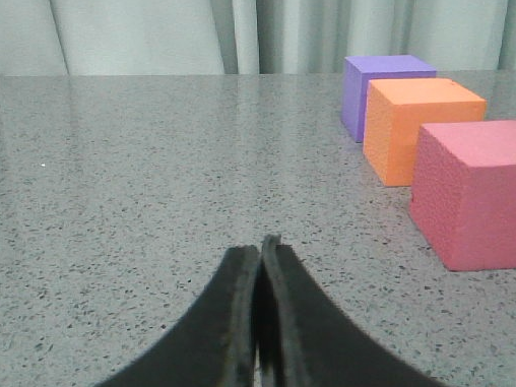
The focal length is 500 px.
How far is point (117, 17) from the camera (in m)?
0.611
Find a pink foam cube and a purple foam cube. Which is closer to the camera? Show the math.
Pink foam cube: pixel (495, 190), depth ≈ 23.5 cm
Purple foam cube: pixel (362, 68), depth ≈ 41.0 cm
Comparison: 23.5 < 41.0
Closer to the camera: pink foam cube
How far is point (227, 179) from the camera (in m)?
0.356
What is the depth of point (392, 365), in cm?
6.9
